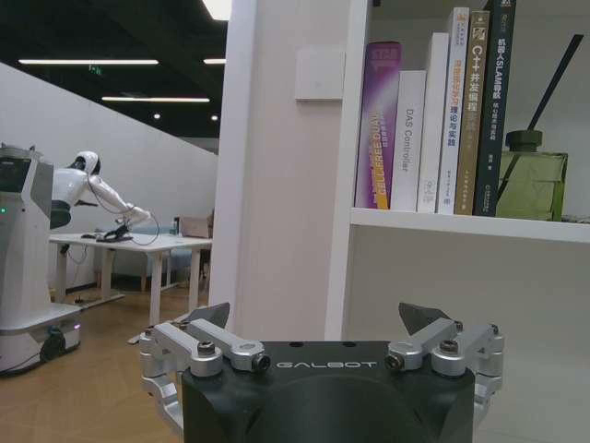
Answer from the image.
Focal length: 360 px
pixel column 322, row 267 z-depth: 64.6 centimeters.
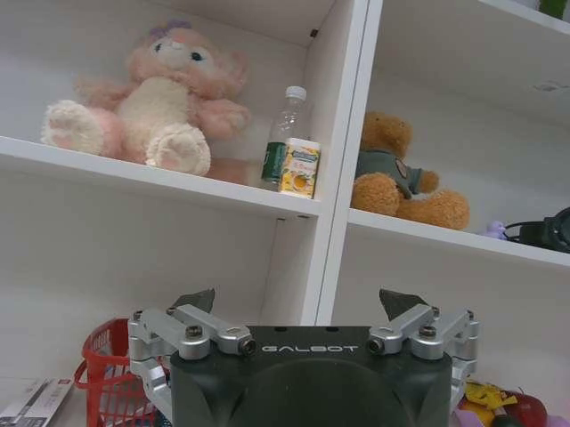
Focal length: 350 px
pixel column 230, row 77 z-depth: 55.8 centimeters.
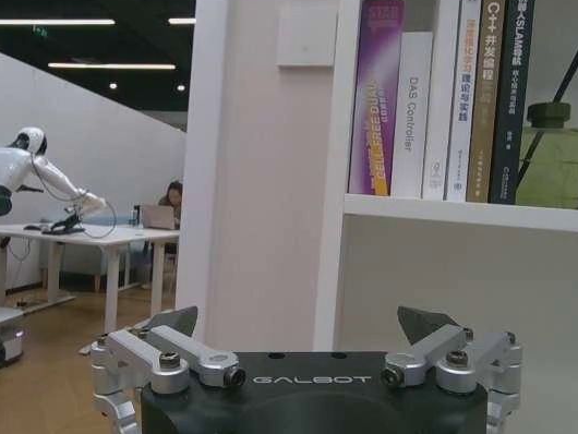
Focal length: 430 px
pixel column 223, row 12 z-depth: 64.6 centimeters.
